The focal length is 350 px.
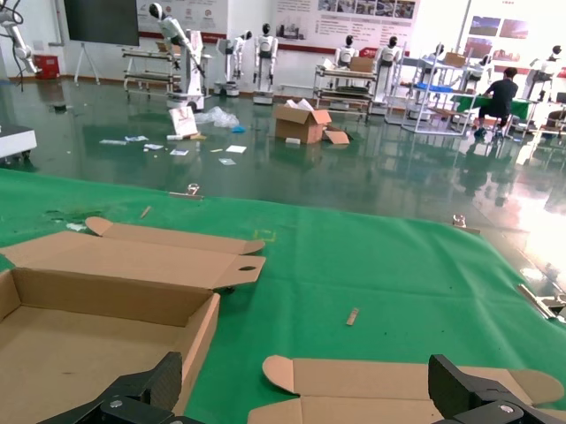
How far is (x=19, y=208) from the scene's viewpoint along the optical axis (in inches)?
24.52

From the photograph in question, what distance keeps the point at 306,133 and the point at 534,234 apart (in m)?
2.459

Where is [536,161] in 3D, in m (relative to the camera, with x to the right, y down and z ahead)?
(3.347, -0.708, 4.561)

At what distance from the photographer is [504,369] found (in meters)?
0.382

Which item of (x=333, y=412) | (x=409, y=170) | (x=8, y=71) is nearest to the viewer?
(x=333, y=412)

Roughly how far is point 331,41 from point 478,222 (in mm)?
4299

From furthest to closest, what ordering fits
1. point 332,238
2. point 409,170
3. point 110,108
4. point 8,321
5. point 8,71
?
point 8,71, point 110,108, point 409,170, point 332,238, point 8,321

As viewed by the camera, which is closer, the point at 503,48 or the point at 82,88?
the point at 503,48

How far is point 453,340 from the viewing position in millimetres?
421

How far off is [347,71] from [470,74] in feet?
5.984

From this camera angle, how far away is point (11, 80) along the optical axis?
5450 mm

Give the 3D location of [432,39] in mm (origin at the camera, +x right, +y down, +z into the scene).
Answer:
(2326, -2772, 5427)

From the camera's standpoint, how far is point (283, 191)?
9.755 feet

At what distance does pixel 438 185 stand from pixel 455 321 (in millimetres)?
3315

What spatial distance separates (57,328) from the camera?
0.380 metres

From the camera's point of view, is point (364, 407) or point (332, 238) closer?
point (364, 407)

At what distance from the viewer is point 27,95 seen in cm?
491.2

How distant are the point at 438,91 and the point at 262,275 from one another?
5.457 metres

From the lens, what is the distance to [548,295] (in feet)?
1.712

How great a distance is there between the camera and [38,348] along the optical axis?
0.353 meters

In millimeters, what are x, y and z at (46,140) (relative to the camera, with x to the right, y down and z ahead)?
(-2394, -747, 3441)

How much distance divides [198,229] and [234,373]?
319 millimetres

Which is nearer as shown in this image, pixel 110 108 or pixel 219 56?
pixel 110 108
